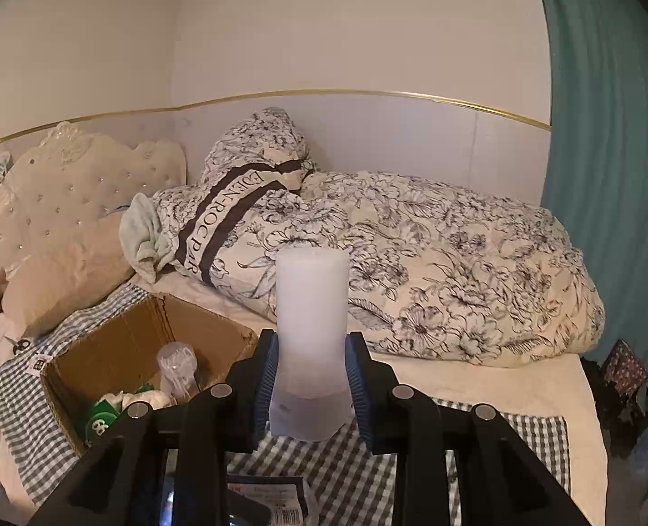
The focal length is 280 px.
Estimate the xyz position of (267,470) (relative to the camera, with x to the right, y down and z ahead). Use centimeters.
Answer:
(-7.3, 28.3, 30.0)

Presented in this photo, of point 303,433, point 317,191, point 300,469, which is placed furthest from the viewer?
point 317,191

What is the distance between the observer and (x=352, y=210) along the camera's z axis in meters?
0.644

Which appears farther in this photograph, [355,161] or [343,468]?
[355,161]

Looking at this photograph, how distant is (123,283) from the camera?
670mm

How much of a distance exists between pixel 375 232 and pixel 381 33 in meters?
0.970

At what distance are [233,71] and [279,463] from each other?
5.512ft

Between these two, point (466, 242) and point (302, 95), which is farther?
point (302, 95)

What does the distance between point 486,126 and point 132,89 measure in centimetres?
185.8

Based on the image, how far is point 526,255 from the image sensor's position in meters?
0.523

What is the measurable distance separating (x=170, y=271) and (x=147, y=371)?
0.438 meters

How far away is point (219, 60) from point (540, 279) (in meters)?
1.782

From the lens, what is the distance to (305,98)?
3.744 feet

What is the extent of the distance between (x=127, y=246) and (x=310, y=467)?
0.742 m

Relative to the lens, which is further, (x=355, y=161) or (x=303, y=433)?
(x=355, y=161)

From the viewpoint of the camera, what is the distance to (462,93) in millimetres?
864

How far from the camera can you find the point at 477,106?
860 millimetres

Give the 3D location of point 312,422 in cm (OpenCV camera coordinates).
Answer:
(-0.5, 8.0, 12.5)

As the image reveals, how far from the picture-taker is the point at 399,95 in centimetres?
97.6

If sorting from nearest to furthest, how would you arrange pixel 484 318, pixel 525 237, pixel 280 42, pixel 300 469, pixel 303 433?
pixel 303 433 → pixel 300 469 → pixel 484 318 → pixel 525 237 → pixel 280 42

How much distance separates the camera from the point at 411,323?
48.8cm

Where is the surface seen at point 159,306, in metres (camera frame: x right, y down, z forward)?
(-0.281, 0.075, 0.419)

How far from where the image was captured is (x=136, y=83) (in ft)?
3.751
